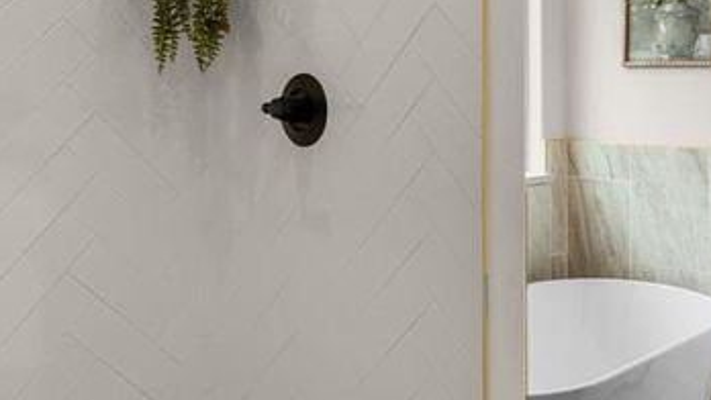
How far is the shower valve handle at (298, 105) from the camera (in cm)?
168.7
